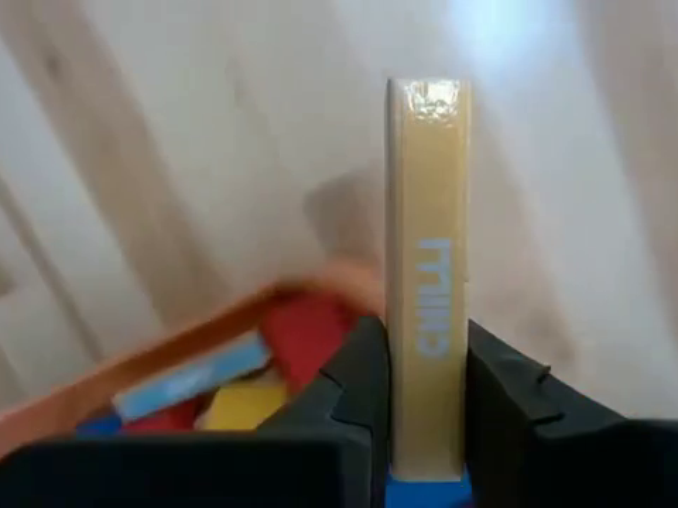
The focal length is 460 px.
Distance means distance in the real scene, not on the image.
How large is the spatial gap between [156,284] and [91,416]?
2.65 inches

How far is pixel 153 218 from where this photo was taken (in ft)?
0.716

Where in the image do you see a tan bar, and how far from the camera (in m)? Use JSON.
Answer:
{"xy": [428, 268], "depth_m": 0.079}

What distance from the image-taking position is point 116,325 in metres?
0.235

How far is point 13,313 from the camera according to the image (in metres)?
0.242

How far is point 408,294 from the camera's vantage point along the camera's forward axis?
0.261ft

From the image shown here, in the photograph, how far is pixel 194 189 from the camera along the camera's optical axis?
212 millimetres

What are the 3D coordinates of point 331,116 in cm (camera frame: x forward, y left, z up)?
(19.5, 0.3, 5.8)

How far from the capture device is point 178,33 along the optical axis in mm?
196

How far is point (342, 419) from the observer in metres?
0.062

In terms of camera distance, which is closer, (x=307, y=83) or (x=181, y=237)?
(x=307, y=83)

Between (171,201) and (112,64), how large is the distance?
0.203 feet

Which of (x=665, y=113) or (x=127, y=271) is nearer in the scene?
(x=665, y=113)

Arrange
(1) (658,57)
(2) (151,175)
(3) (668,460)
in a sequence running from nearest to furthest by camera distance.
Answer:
(3) (668,460) → (1) (658,57) → (2) (151,175)

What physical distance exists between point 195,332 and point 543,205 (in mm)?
156

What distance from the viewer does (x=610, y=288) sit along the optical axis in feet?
0.638

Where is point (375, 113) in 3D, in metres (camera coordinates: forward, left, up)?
(0.192, -0.015, 0.059)

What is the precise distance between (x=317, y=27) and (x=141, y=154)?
95 millimetres
